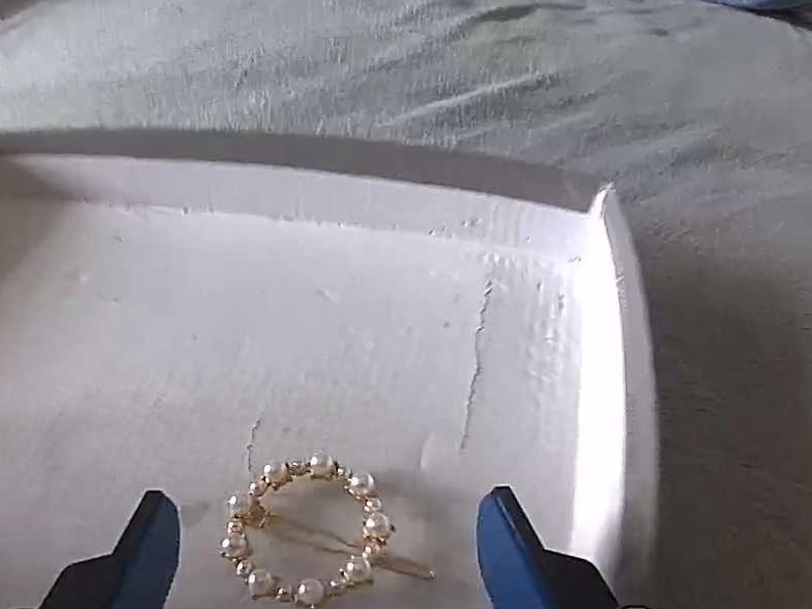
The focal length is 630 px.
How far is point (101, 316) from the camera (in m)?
0.21
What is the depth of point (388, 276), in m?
0.21
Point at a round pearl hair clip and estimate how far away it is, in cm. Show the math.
Location: (247, 508)
Edges: (222, 556), (384, 511)
Size in the image = √((384 - 222)² + (556 - 511)²) = 168 px
Real size ≈ 4.0 cm
Depth = focal length · real size / size in the image = 630 · 4.0 / 168 = 15.0 cm
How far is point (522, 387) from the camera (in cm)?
17.7
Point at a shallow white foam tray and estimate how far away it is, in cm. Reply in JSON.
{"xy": [190, 310], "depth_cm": 20.9}
